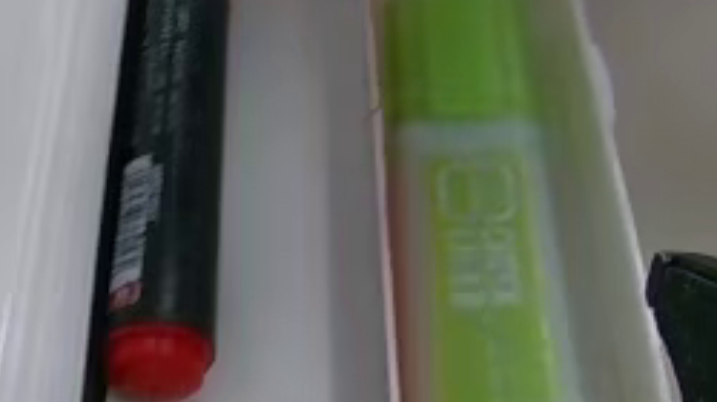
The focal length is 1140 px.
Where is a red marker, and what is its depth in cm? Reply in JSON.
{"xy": [164, 256], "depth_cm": 18.5}
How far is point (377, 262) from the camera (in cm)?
19.6
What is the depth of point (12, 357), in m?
0.173
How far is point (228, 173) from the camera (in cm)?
21.4
